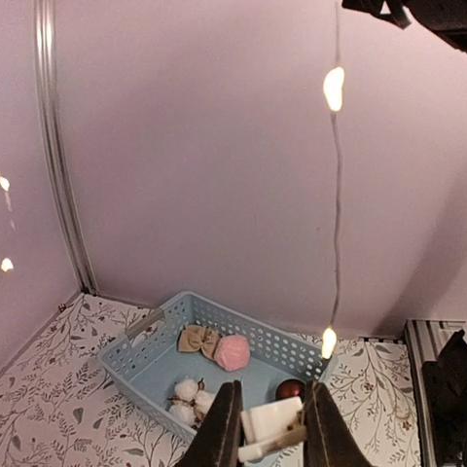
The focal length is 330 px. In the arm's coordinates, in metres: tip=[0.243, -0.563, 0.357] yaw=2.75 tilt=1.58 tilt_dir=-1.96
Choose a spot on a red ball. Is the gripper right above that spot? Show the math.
Red ball: pixel (291, 388)
Where the gripper would land: (273, 398)
Error right in the picture ≈ 0.030 m
Error up in the picture ≈ 0.232 m
Picture right, in the arm's axes = (cos(yaw), sin(yaw)) = (cos(2.75), sin(2.75)) = (-0.924, 0.382)
Picture up, in the arm's axes = (-sin(yaw), cos(yaw)) = (-0.382, -0.924)
Move = error right × picture right + error up × picture up = 0.030 × (-0.924, 0.382) + 0.232 × (-0.382, -0.924) = (-0.116, -0.203) m
Target = tip + move = (0.243, -0.563) + (-0.116, -0.203) = (0.127, -0.766) m
Length of the move = √((-0.116)² + (-0.203)²) = 0.234 m
Lined up (within 0.02 m)? 0.234 ≥ 0.02, so no
